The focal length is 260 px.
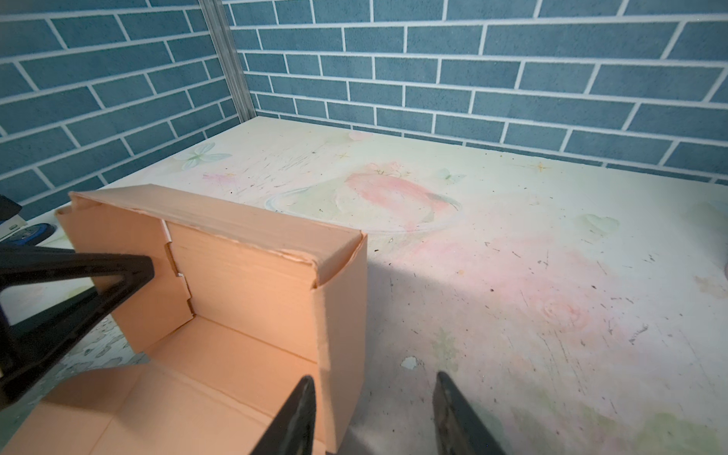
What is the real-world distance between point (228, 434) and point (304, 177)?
0.345 m

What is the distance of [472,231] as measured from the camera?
1.025 ft

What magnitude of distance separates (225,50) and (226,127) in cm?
16.4

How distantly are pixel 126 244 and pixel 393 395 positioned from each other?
0.198 metres

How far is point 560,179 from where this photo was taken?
385mm

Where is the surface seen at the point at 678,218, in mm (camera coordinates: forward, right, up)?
(306, 383, 12)

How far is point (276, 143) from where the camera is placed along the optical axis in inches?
21.93

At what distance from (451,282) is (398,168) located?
236mm

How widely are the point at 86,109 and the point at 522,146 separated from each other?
76.0 cm

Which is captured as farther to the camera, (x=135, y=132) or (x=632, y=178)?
(x=135, y=132)

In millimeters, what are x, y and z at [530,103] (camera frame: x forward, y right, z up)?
(415, 266, 185)

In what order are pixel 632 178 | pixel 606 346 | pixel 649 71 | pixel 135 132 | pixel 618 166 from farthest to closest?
pixel 135 132
pixel 618 166
pixel 632 178
pixel 649 71
pixel 606 346

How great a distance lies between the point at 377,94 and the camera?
53.4 centimetres

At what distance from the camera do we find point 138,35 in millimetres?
513

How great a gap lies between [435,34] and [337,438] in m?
0.514

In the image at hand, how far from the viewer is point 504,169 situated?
0.416 meters

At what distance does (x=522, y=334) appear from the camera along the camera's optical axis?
21.2 centimetres

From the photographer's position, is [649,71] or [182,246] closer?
[182,246]

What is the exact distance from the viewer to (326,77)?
57.1cm

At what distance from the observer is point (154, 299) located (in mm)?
185

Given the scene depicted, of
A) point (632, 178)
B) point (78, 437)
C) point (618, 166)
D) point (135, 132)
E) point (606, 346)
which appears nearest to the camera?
point (78, 437)

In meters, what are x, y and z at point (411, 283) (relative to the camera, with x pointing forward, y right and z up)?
(0.260, 0.049, -0.054)

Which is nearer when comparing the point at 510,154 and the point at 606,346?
the point at 606,346
